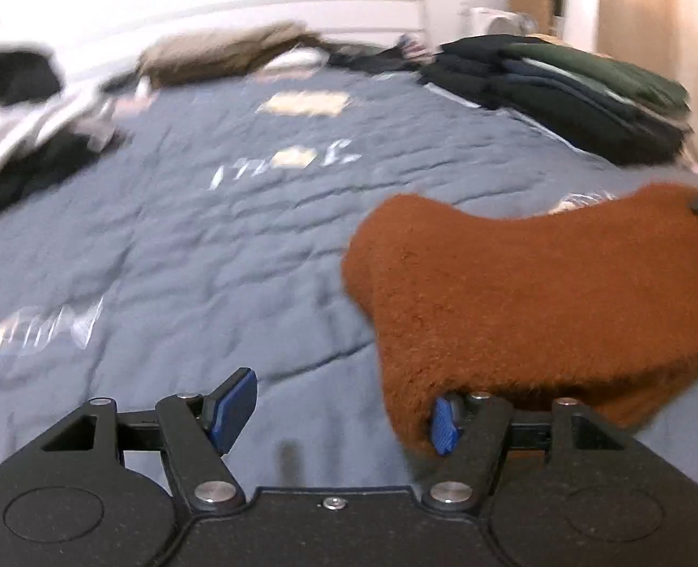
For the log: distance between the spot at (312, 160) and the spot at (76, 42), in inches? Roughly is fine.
Roughly 62 inches
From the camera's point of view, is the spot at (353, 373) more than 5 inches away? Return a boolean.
True
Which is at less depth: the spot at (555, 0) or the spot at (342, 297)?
The spot at (342, 297)
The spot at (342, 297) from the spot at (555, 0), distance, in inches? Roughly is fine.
Roughly 80 inches
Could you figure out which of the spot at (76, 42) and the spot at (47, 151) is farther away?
The spot at (76, 42)
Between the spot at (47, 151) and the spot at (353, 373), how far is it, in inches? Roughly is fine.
Roughly 24 inches
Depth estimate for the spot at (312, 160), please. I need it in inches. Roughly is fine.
Roughly 20 inches
